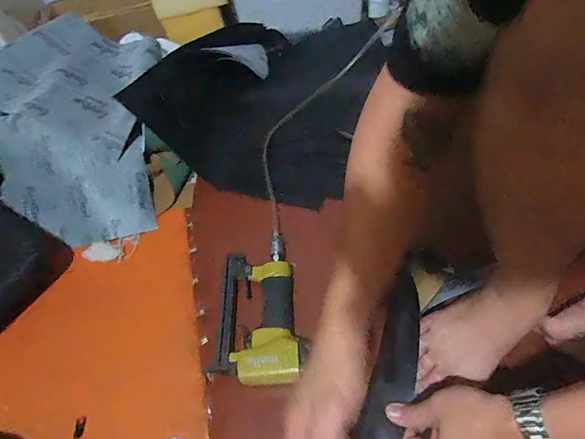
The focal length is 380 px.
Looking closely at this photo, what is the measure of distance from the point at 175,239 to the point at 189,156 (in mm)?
169

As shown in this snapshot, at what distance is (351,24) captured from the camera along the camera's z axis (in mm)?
938

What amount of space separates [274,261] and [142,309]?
219mm

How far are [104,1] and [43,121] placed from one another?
13.74 inches

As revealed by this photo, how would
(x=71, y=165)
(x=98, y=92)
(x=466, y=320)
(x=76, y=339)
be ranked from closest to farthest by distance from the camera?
(x=466, y=320), (x=76, y=339), (x=71, y=165), (x=98, y=92)

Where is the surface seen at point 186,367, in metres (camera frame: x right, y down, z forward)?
(-0.149, 0.208, 0.534)

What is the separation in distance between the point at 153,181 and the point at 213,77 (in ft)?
0.822

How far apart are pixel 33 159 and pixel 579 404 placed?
0.801 metres

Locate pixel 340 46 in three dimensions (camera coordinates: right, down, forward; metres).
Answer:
(0.121, -0.433, 0.951)

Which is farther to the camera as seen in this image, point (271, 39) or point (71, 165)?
point (271, 39)

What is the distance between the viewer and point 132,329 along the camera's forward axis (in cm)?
56.9

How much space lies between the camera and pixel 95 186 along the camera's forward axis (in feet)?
2.141

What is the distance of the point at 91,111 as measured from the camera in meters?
0.690

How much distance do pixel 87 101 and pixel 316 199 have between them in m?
0.459

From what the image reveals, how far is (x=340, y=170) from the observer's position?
0.686 metres

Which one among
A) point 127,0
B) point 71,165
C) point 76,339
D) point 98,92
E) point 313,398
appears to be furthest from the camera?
point 127,0

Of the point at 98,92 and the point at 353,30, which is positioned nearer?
the point at 98,92

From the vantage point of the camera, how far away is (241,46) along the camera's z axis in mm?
819

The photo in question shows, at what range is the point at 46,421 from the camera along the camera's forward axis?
1.600ft

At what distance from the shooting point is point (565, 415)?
30.5 centimetres

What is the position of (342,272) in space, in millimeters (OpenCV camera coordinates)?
(44, 47, 336)

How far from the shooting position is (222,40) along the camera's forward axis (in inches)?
31.43

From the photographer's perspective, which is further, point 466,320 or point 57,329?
point 57,329
